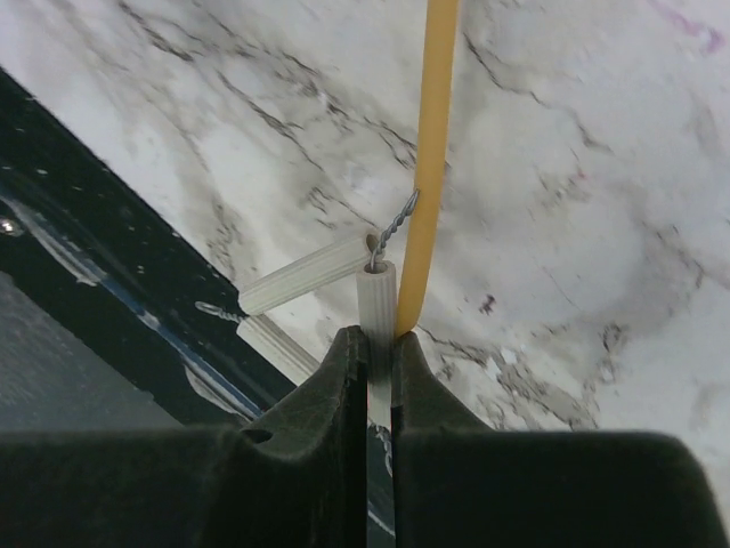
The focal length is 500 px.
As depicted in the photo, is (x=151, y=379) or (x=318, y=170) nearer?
(x=318, y=170)

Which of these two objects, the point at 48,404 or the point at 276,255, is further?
the point at 48,404

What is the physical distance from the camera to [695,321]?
16.0cm

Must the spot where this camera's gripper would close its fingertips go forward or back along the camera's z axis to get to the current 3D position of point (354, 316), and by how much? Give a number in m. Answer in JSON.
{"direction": "forward", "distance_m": 0.067}

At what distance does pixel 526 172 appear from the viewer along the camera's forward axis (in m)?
0.15

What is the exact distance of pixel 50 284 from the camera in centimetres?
28.0

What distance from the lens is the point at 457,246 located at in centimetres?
17.8

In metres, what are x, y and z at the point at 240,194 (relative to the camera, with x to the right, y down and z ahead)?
(-0.049, -0.032, 0.201)

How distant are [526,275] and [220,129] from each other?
124 mm

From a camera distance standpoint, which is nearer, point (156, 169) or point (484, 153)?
point (484, 153)

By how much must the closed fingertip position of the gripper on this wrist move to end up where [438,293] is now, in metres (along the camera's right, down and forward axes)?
(0.023, -0.012, 0.044)

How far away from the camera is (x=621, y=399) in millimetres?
188

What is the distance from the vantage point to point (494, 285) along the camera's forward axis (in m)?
0.18

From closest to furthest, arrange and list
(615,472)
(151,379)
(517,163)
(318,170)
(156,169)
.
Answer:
(615,472)
(517,163)
(318,170)
(156,169)
(151,379)

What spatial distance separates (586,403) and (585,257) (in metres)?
0.07

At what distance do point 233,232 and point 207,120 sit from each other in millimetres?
47

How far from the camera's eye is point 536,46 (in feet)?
0.44

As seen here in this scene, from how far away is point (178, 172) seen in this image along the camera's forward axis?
8.12 inches

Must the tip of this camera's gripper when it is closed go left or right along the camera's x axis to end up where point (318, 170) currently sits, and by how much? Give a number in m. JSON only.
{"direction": "left", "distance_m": 0.023}

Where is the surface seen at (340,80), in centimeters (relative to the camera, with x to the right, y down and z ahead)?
(-0.8, -6.2, 16.0)

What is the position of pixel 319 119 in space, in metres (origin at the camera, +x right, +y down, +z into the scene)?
(-0.015, -0.053, 0.170)

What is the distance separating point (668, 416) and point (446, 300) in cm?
9.9

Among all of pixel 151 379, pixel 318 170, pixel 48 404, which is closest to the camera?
pixel 318 170

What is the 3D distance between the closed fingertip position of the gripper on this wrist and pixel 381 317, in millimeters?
19

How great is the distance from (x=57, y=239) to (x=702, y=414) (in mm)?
301

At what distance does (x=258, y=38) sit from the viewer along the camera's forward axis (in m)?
0.16

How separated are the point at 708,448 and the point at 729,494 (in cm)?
3.0
